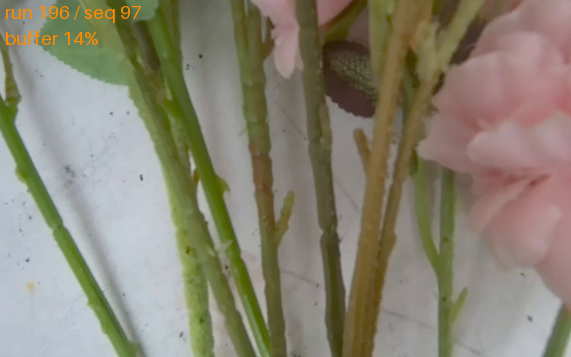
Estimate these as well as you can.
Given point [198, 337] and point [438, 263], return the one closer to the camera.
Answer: point [438, 263]
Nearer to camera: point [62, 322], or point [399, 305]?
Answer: point [399, 305]
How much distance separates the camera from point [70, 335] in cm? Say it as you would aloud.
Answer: seventeen centimetres
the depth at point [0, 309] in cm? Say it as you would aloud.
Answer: nineteen centimetres
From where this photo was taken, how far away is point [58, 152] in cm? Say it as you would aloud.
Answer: seventeen centimetres
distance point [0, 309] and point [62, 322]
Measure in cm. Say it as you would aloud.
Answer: three centimetres
